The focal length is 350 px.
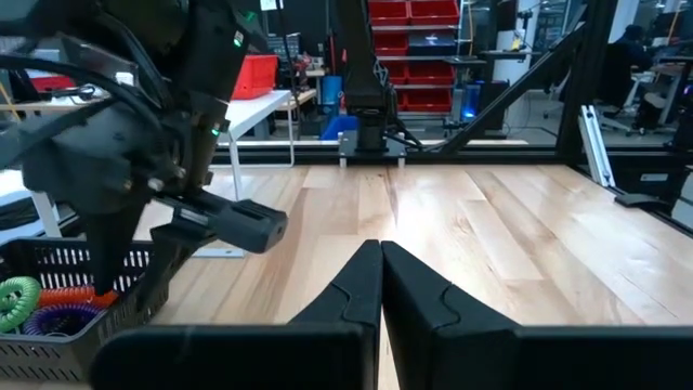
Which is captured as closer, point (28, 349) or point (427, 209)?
point (28, 349)

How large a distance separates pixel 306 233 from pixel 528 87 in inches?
18.91

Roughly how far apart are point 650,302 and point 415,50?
3.587 metres

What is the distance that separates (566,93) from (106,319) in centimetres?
71.8

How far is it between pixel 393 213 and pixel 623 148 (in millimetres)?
510

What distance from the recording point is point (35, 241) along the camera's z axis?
0.305 metres

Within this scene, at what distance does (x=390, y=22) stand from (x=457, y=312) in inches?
151.90

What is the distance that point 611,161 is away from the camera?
63.1cm

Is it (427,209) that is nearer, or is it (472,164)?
(427,209)

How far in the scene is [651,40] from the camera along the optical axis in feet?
11.125

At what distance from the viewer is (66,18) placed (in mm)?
151

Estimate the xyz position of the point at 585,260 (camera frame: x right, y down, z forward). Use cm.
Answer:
(24.4, 6.5, 36.0)

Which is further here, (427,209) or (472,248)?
(427,209)

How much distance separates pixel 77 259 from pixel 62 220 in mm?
150

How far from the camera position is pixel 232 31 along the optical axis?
0.217 meters

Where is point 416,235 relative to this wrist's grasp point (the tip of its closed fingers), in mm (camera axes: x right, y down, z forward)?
(69, 25, 304)

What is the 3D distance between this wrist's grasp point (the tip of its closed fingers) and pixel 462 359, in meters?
0.063

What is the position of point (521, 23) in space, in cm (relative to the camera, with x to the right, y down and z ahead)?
(167.1, -169.9, 337.6)

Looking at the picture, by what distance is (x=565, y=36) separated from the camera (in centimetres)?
57.5

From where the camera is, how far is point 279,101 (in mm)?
523

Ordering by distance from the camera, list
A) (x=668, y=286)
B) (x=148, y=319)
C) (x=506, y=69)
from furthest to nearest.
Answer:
(x=506, y=69), (x=668, y=286), (x=148, y=319)

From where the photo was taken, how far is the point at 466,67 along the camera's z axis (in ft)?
11.107

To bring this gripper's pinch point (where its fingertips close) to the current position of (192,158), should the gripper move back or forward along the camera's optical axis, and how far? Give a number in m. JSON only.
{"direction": "forward", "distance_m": 0.113}

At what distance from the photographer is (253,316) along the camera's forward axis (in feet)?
0.956

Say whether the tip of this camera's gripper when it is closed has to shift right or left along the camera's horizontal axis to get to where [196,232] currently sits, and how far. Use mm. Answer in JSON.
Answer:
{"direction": "left", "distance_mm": 107}

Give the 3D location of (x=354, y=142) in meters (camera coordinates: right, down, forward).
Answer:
(0.011, -0.112, 0.704)

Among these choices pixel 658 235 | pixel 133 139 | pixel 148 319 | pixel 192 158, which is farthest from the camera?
pixel 658 235
